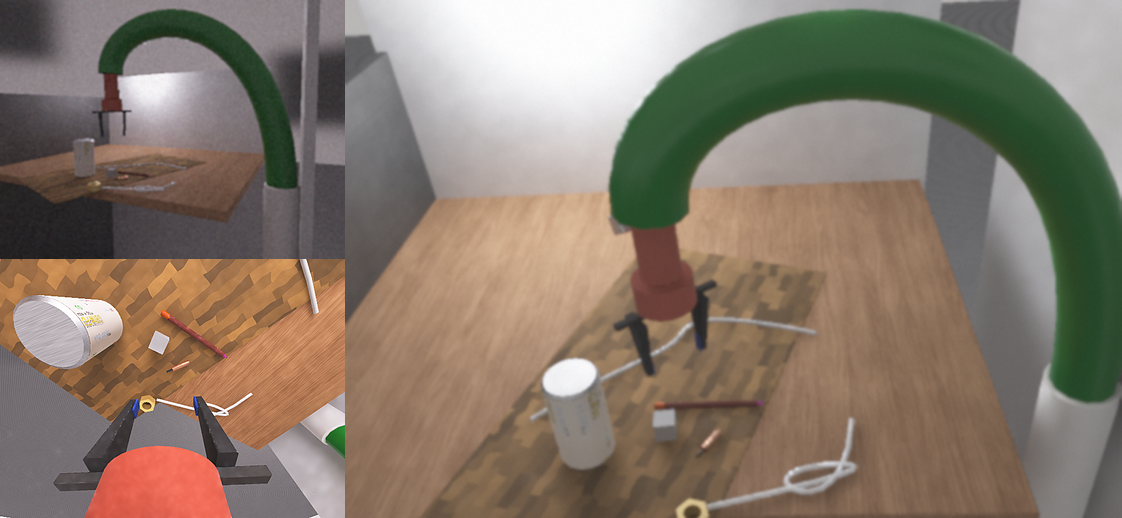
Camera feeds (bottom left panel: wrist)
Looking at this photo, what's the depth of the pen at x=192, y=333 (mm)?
237
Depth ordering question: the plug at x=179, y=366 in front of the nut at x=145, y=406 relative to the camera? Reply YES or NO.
YES
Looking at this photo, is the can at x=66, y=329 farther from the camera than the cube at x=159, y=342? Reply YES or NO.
NO
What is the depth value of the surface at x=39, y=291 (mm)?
209
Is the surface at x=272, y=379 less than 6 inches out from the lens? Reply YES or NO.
NO
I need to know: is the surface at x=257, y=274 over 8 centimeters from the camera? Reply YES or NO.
YES
